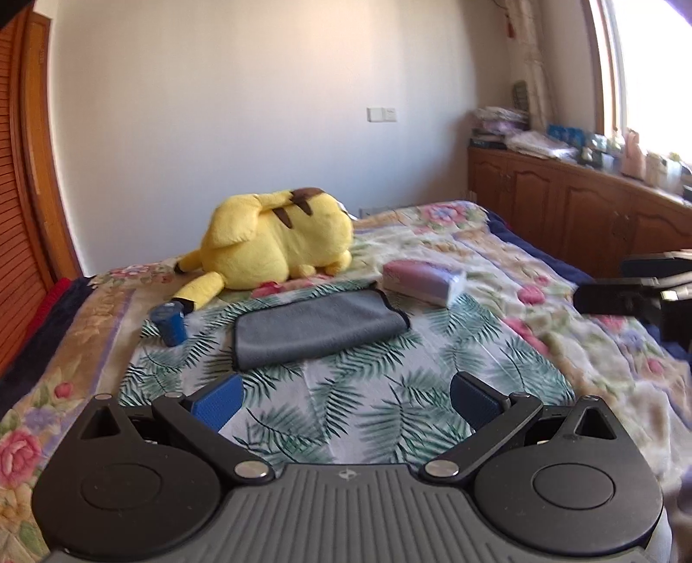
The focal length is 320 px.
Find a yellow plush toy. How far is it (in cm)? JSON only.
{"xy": [258, 239], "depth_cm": 72.7}
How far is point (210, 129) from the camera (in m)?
1.411
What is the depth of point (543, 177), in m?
1.300
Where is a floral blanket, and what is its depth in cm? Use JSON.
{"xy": [606, 356], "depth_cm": 45.2}
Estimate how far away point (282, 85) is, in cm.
140.6
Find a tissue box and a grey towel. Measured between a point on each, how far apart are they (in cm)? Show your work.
Tissue box: pixel (438, 284), depth ≈ 59.7 cm
Grey towel: pixel (318, 327), depth ≈ 55.6 cm
Offset across the image ≈ 23.5 cm
Depth offset = 59.7 - 55.6 = 4.1 cm
Straight-line distance = √(offset across the image² + depth offset²) = √(23.5² + 4.1²) = 23.9 cm
